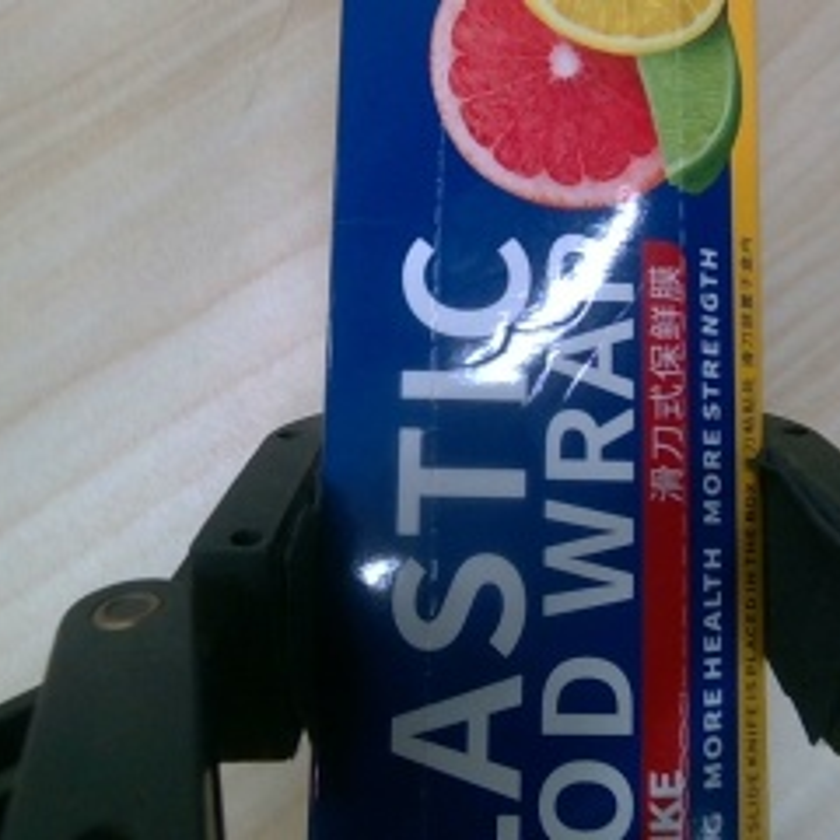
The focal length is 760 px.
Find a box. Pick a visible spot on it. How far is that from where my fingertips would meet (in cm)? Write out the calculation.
Where the fingertips would meet: pixel (527, 470), depth ≈ 11.4 cm
Box: pixel (540, 701), depth ≈ 8.1 cm
Forward = object depth - fingertip depth = 8.1 - 11.4 = -3.3 cm
Right of the fingertips ≈ -0.1 cm
Down from the fingertips ≈ 2.3 cm
Total distance = √(forward² + right² + down²) = √((-3.3)² + (-0.1)² + 2.3²) = 4.0 cm
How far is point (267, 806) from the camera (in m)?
0.113
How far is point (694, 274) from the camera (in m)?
0.088
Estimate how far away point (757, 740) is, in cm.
8.2
